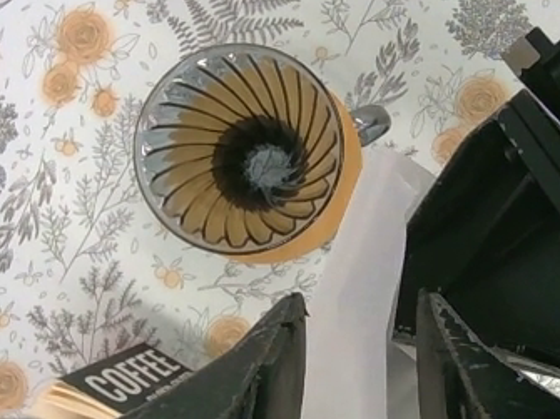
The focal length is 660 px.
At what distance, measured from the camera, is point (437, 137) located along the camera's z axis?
1.584 ft

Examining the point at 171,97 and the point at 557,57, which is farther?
the point at 171,97

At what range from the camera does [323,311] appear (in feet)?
0.619

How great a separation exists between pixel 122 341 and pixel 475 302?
0.401m

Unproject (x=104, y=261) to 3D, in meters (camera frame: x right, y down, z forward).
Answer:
(-0.133, 0.040, 0.524)

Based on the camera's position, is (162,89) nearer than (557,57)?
No

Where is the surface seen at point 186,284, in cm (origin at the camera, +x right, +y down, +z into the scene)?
(-7.0, 5.7, 51.1)

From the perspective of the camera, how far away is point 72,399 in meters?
0.388

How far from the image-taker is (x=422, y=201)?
178 millimetres

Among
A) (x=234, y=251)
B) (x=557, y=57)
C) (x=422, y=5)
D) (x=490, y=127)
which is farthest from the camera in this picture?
(x=422, y=5)

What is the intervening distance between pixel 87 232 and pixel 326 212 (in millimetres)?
232

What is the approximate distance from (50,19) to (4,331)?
0.812 feet

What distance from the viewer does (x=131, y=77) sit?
1.740ft

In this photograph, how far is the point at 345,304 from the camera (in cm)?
18.3

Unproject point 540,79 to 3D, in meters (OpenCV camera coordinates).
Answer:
(0.056, -0.028, 0.136)

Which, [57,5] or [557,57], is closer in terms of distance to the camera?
[557,57]

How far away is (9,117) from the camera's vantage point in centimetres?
54.6

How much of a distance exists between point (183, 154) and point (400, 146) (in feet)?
0.601

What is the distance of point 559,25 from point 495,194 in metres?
0.366

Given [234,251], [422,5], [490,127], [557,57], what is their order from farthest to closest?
[422,5], [234,251], [490,127], [557,57]

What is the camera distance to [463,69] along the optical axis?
0.483m

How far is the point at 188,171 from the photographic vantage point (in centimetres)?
37.8

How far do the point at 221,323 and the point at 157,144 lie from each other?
188 mm
